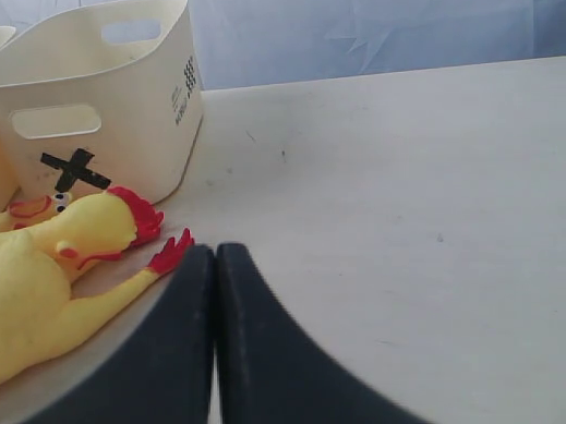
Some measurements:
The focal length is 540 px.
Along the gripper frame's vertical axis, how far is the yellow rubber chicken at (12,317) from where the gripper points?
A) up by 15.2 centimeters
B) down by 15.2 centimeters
B
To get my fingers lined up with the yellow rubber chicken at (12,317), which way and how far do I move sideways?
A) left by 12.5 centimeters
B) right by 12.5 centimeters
A
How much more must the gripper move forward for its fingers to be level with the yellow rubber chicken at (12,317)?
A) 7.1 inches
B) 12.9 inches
A
